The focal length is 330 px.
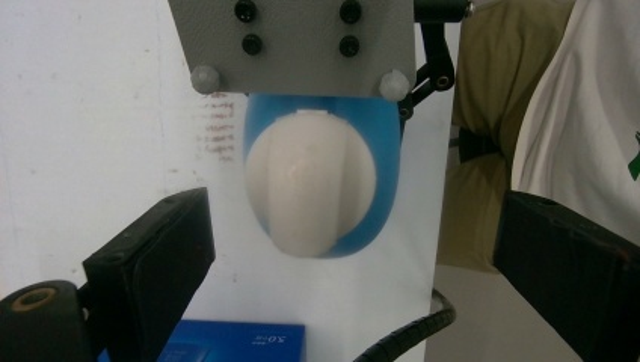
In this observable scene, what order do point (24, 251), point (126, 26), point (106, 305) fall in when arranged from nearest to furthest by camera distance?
point (106, 305)
point (126, 26)
point (24, 251)

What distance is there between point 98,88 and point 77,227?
0.518 ft

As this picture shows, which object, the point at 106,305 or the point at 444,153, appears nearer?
the point at 106,305

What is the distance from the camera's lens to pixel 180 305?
8.0 cm

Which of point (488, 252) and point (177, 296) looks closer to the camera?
point (177, 296)

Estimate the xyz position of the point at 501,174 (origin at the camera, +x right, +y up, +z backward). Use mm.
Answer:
(252, 10, -453)

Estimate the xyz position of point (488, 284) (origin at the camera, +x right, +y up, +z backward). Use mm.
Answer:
(451, -276, -876)

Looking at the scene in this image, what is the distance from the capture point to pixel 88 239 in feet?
1.215

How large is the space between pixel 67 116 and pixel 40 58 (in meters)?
0.064

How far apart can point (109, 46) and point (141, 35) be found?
0.036 m

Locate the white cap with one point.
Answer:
[310,187]

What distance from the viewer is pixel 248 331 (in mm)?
366

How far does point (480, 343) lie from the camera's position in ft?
3.032

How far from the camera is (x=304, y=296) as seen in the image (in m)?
0.370

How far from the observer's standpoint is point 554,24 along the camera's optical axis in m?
0.385

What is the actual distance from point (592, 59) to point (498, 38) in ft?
0.333

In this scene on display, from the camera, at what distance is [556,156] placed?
15.00 inches

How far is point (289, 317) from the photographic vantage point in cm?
37.6
